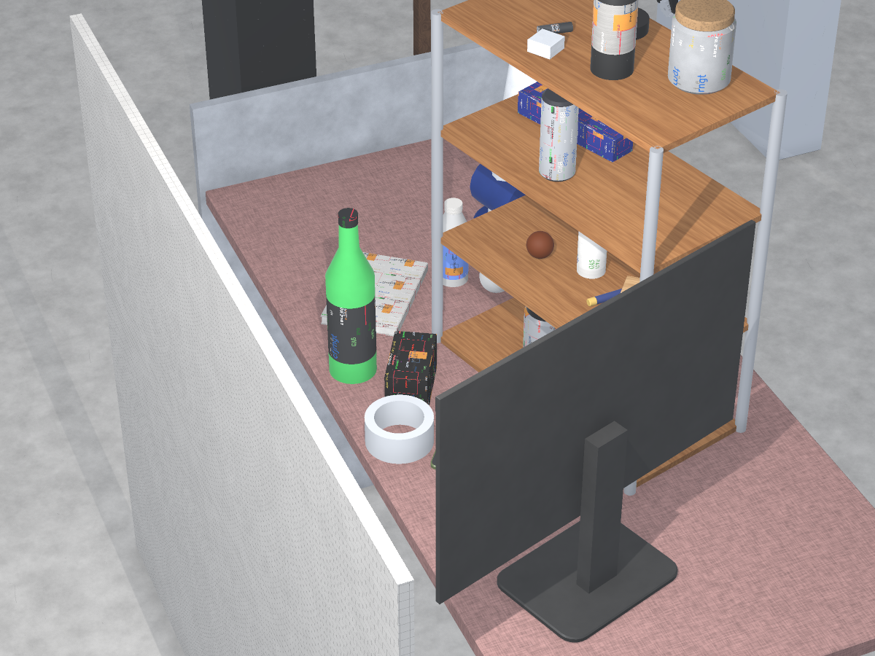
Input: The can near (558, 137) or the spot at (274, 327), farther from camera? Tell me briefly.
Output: Farther: the spot at (274, 327)
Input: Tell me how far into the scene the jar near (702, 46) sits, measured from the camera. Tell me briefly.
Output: Around 2.71 metres.
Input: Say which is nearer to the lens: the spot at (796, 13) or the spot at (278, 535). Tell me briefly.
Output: The spot at (278, 535) is closest.
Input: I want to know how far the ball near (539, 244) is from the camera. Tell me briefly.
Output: Roughly 3.10 metres from the viewpoint.
